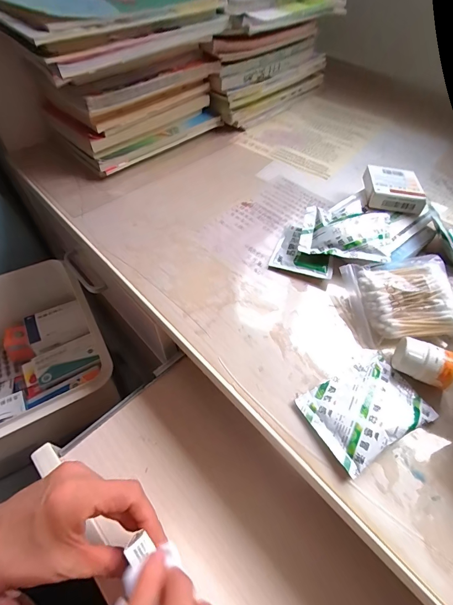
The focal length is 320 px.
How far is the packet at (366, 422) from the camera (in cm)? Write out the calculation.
Endpoints: (321, 440), (405, 380)
Real span ≈ 8.6 cm
Span in the image = √((405 - 321)² + (440 - 380)²) = 103 px
Distance = focal length × real span / span in the image = 320 × 8.6 / 103 = 26.7 cm
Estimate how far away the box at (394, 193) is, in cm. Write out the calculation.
Endpoints: (364, 186), (425, 195)
Real span ≈ 7.9 cm
Span in the image = √((425 - 364)² + (195 - 186)²) = 62 px
Distance = focal length × real span / span in the image = 320 × 7.9 / 62 = 40.8 cm
